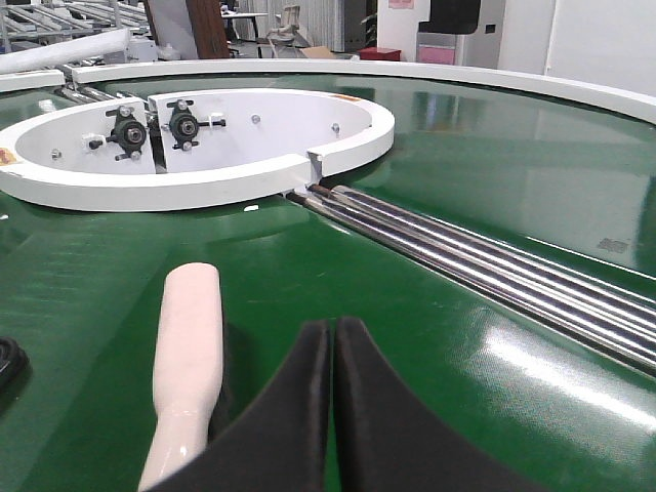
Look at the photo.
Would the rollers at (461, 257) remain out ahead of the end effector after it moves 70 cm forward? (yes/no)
no
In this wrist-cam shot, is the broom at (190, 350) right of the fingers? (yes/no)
no
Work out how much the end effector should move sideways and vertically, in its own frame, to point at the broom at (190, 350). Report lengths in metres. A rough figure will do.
left: 0.08 m; down: 0.09 m
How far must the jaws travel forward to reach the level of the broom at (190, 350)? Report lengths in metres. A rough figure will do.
0.14 m
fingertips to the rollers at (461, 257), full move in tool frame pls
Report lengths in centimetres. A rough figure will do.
right: 13 cm; down: 13 cm; forward: 35 cm
